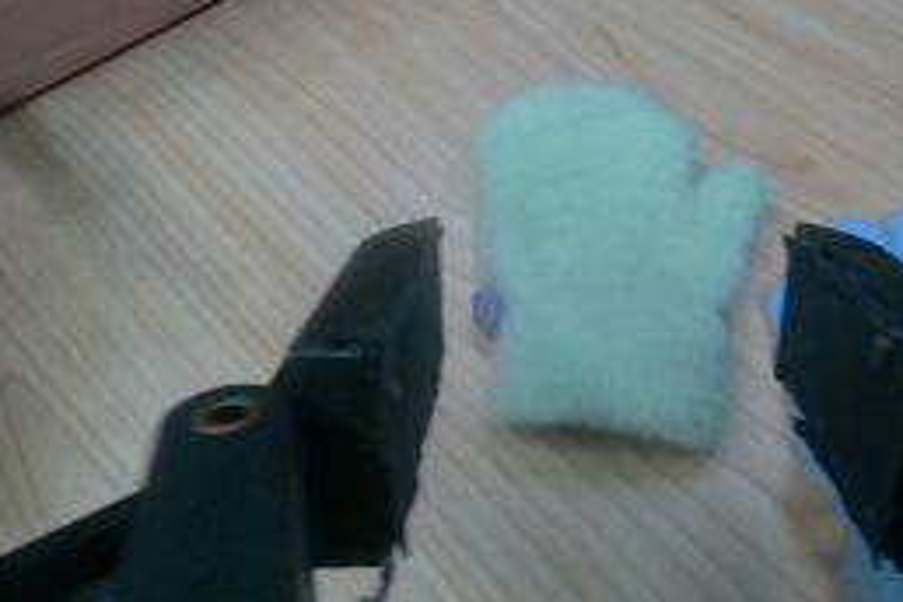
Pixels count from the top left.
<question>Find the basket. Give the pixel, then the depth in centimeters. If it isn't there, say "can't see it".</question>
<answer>can't see it</answer>
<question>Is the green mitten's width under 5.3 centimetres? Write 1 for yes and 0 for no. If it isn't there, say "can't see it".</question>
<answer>0</answer>
